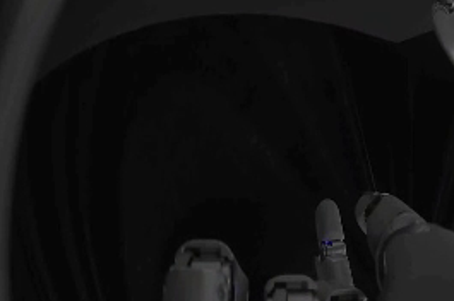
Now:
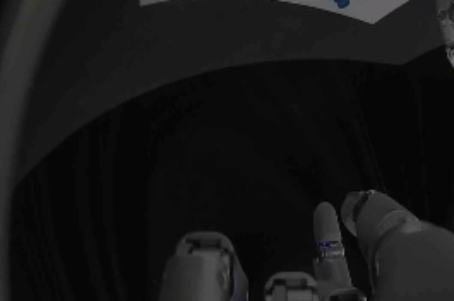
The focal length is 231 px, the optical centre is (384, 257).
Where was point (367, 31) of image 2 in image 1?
out of view
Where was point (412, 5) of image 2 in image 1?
out of view
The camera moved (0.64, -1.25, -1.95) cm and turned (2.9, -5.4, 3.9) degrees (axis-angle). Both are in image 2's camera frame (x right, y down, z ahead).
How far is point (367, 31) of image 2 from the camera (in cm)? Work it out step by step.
Same point in image 1: out of view, so can't triangulate
Depth ~ 35.9 cm
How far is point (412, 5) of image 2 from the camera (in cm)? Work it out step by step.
Same point in image 1: out of view, so can't triangulate
Depth ~ 31.8 cm
